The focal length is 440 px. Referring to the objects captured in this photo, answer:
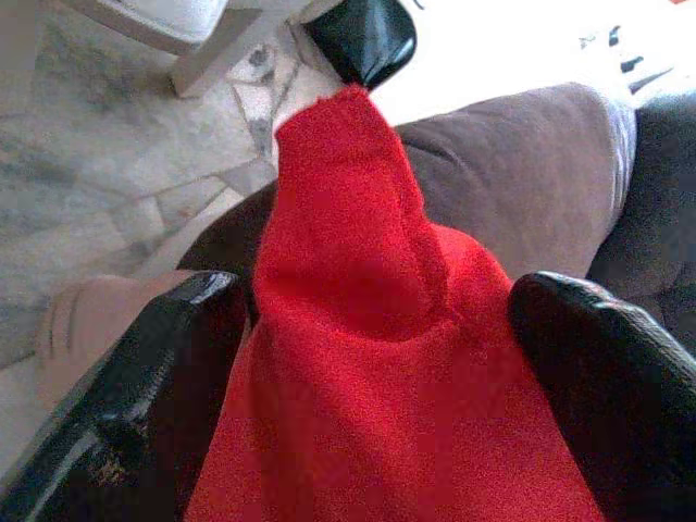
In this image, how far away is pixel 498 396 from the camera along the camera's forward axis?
90 millimetres

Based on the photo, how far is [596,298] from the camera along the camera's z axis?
0.078 metres

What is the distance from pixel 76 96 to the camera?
0.616 meters

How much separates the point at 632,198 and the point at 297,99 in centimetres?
61.6

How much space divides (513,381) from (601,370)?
22 millimetres

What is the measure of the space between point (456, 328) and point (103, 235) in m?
0.651

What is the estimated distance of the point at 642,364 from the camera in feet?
0.212

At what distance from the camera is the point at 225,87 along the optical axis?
773mm

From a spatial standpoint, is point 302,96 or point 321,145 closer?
point 321,145

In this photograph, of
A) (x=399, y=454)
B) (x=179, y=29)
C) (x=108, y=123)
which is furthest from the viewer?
(x=108, y=123)

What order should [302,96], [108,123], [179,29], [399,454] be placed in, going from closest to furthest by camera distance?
1. [399,454]
2. [179,29]
3. [108,123]
4. [302,96]

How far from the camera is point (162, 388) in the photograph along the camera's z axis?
0.061m

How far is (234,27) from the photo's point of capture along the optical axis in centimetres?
54.7

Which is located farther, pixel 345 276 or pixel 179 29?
pixel 179 29

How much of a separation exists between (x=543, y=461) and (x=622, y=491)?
1.7cm

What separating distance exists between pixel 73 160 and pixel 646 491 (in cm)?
71.5

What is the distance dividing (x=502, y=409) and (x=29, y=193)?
67.2 cm

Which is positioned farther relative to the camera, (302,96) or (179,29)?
(302,96)

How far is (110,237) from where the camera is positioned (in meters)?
0.627

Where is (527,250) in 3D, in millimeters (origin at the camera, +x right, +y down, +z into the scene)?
(126, -10, 319)

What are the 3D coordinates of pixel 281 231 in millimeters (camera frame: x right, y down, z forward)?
(-16, -7, 94)

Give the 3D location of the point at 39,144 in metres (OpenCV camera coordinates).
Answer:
(-0.421, -0.161, 0.581)

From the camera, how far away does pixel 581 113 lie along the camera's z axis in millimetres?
471
